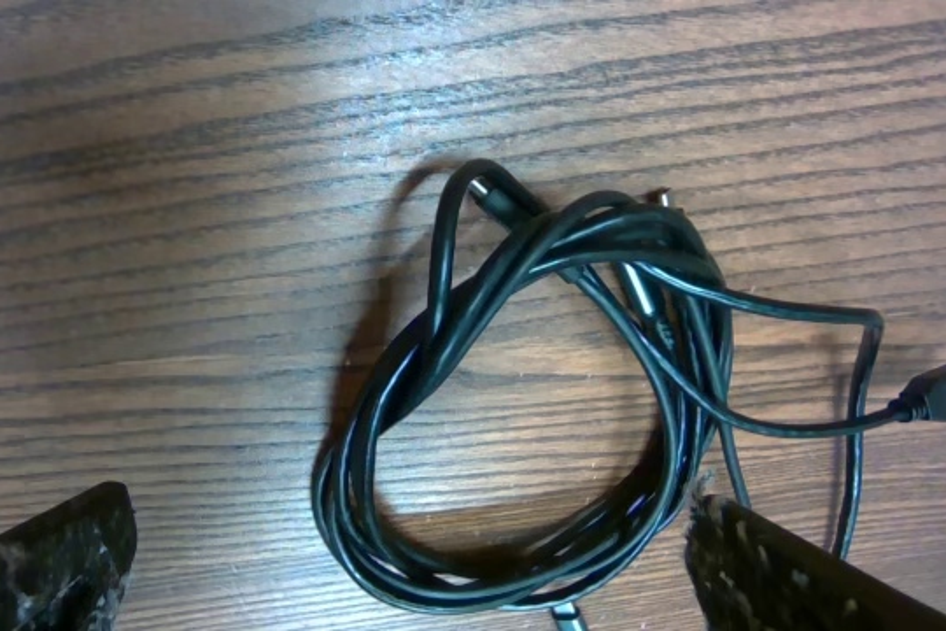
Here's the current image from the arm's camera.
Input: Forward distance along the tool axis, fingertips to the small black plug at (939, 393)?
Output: 0.088 metres.
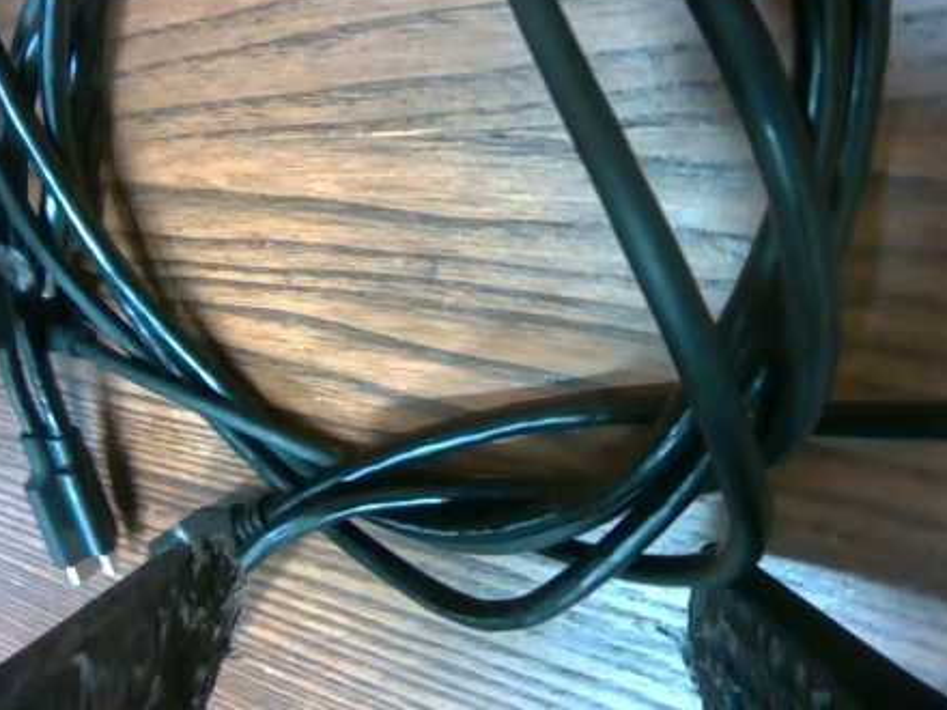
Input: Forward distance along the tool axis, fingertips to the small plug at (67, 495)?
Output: 0.054 metres.
